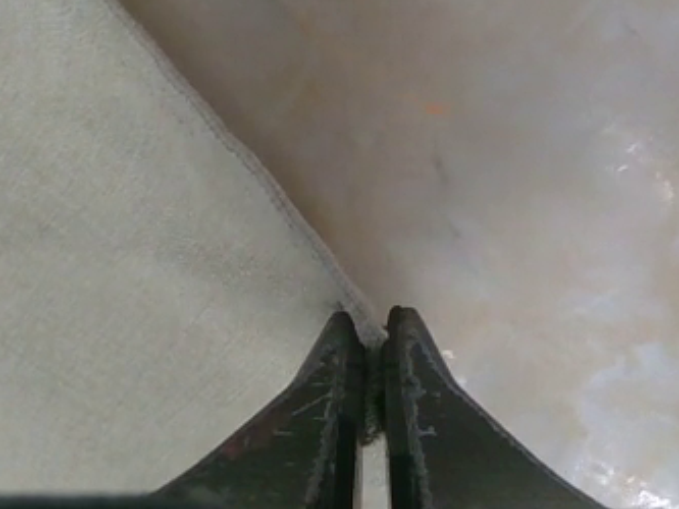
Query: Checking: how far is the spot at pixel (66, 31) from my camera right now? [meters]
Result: 0.152 m
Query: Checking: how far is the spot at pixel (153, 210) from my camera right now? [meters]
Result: 0.168 m
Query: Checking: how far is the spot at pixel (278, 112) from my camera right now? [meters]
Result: 0.157 m
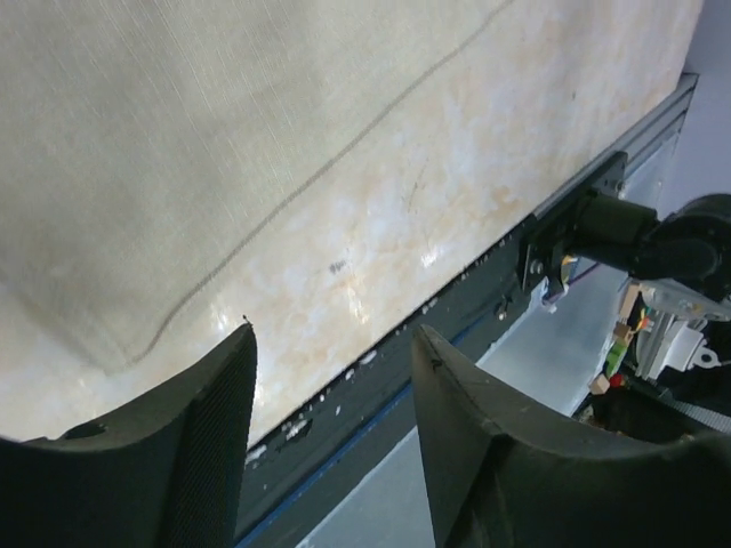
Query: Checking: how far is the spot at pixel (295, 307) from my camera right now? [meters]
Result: 0.252 m
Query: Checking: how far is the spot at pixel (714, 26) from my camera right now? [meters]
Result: 0.602 m
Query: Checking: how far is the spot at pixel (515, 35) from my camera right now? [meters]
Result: 0.302 m
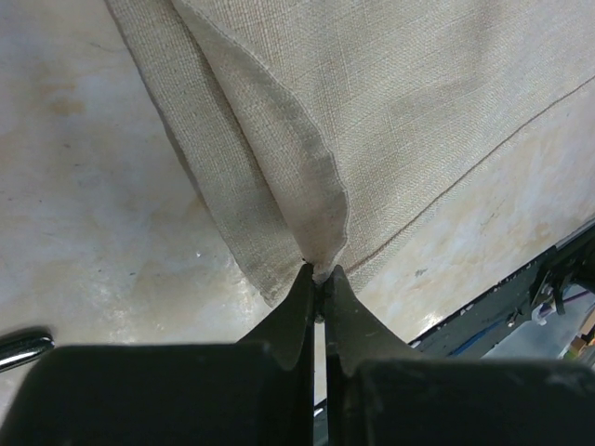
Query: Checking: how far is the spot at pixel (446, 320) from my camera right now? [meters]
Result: 0.320 m
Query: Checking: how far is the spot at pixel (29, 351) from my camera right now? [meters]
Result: 0.121 m
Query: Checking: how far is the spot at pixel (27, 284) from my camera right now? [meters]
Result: 0.113 m
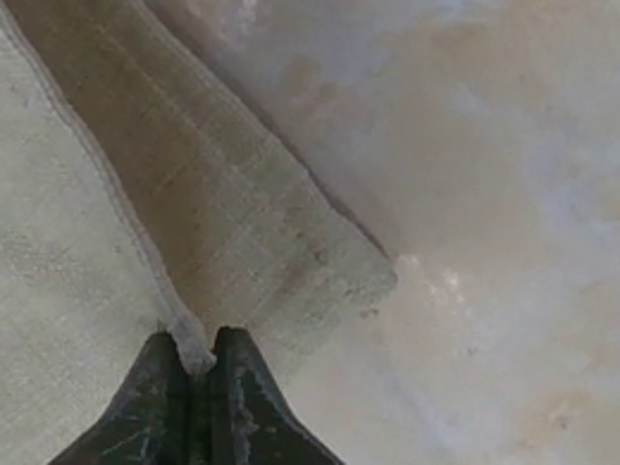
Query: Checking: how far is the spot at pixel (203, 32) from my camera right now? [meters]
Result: 0.151 m
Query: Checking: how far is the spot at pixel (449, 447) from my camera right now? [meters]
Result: 0.179 m
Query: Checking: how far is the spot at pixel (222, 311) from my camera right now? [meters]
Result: 0.173 m
